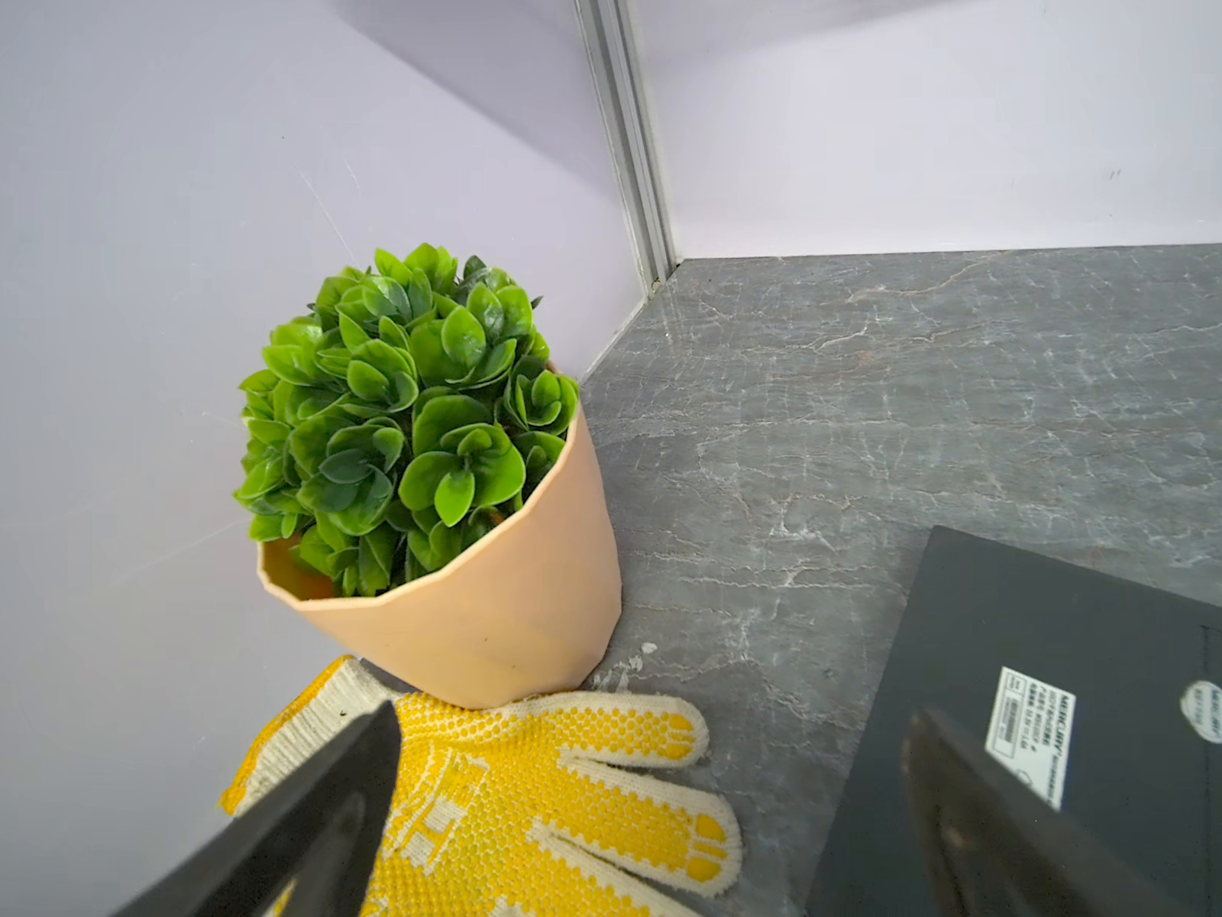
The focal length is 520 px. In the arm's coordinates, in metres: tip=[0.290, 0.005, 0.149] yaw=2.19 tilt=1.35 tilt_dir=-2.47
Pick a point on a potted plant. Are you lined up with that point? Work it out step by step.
Potted plant: pixel (424, 491)
Where the gripper would land if lowered straight down: below the picture
Offset right in the picture ≈ -0.079 m
Offset up in the picture ≈ 0.094 m
Picture right, in the arm's axes = (cos(yaw), sin(yaw)) = (cos(2.19), sin(2.19)) = (-0.580, 0.814)
Picture up, in the arm's axes = (-sin(yaw), cos(yaw)) = (-0.814, -0.580)
Move = offset right × picture right + offset up × picture up = -0.079 × (-0.580, 0.814) + 0.094 × (-0.814, -0.580) = (-0.031, -0.119) m
Goal = tip + move = (0.290, 0.005) + (-0.031, -0.119) = (0.259, -0.114) m
Distance to move = √((-0.031)² + (-0.119)²) = 0.123 m
Lined up (within 0.02 m)? 0.123 ≥ 0.02, so no
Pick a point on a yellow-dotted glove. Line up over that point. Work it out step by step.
Yellow-dotted glove: pixel (520, 829)
Where the gripper would land if lowered straight down: below the picture
Offset right in the picture ≈ -0.079 m
Offset up in the picture ≈ 0.032 m
Picture right, in the arm's axes = (cos(yaw), sin(yaw)) = (cos(2.19), sin(2.19)) = (-0.580, 0.814)
Picture up, in the arm's axes = (-sin(yaw), cos(yaw)) = (-0.814, -0.580)
Move = offset right × picture right + offset up × picture up = -0.079 × (-0.580, 0.814) + 0.032 × (-0.814, -0.580) = (0.020, -0.083) m
Goal = tip + move = (0.290, 0.005) + (0.020, -0.083) = (0.310, -0.078) m
Distance to move = √(0.020² + (-0.083)²) = 0.085 m
Lined up to begin with (within 0.02 m)? 0.085 ≥ 0.02, so no
